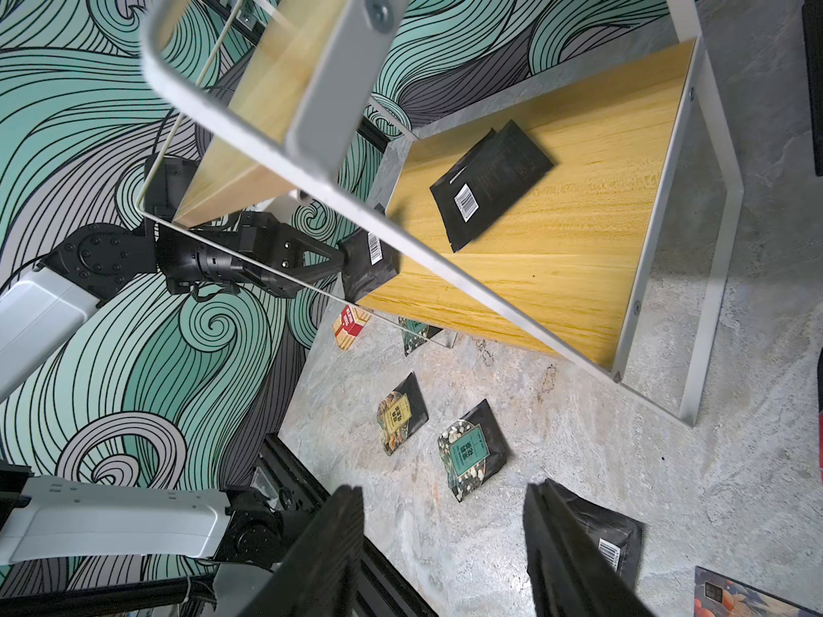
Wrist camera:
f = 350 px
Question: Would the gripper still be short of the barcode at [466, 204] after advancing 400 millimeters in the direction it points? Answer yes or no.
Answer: no

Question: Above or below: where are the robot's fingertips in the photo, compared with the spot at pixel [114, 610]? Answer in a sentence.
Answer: In the photo, the robot's fingertips are above the spot at pixel [114, 610].

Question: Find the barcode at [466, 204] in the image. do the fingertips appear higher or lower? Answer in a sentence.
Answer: In the image, the fingertips appear lower than the barcode at [466, 204].

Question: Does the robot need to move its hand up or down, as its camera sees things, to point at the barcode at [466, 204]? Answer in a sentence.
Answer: Head up to aim at the barcode at [466, 204].

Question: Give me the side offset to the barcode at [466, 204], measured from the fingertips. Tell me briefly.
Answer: Approximately 23 millimeters right.

